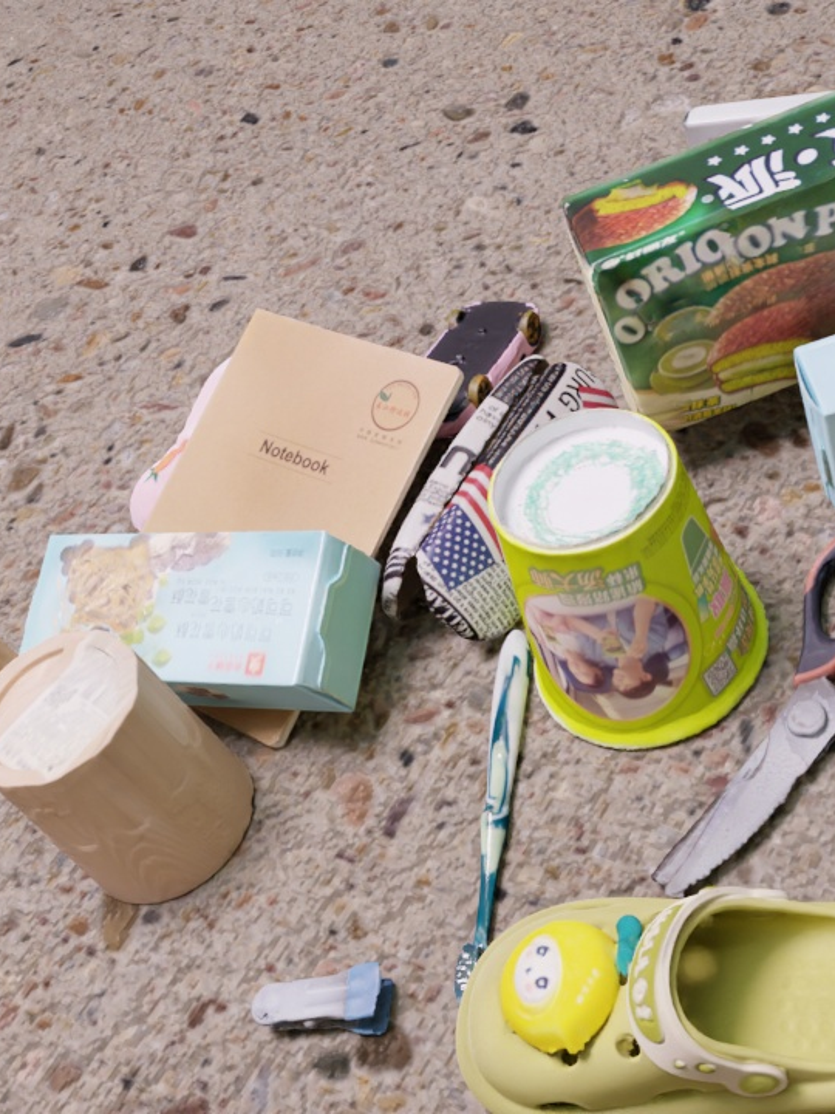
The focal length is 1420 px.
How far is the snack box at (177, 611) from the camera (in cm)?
68.1
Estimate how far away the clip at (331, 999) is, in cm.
57.9
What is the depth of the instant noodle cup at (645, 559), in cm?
61.5
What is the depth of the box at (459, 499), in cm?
70.8
